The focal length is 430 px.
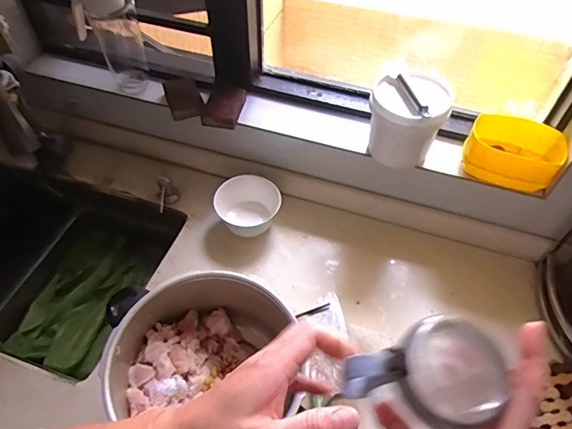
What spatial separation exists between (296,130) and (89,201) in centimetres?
47.8

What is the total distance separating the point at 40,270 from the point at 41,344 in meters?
0.166

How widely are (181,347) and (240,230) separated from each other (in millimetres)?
271

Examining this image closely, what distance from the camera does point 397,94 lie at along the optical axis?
27.87 inches

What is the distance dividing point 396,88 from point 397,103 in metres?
0.041

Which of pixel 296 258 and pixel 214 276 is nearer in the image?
pixel 214 276

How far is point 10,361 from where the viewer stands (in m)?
0.671

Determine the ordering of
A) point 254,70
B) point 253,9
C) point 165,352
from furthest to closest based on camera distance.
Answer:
1. point 254,70
2. point 253,9
3. point 165,352

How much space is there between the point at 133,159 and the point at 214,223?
9.86 inches

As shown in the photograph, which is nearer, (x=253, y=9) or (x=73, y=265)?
(x=253, y=9)

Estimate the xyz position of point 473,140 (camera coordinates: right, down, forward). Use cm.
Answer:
(31.4, -12.4, 71.9)

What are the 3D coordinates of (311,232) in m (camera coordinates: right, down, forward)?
(0.052, 0.037, 0.882)

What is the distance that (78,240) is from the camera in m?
0.922

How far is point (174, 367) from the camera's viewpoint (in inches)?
22.05

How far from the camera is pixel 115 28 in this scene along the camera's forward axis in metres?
0.814

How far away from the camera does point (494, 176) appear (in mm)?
730

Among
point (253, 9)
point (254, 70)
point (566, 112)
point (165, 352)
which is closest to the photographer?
point (165, 352)

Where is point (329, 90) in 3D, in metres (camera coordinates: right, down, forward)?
(0.088, -0.252, 0.880)

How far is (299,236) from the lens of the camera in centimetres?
86.7

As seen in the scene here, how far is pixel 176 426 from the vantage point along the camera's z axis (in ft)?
0.914

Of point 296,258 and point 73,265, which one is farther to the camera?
point 73,265

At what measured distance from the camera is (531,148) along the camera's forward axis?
738 millimetres

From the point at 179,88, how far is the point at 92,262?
1.365ft
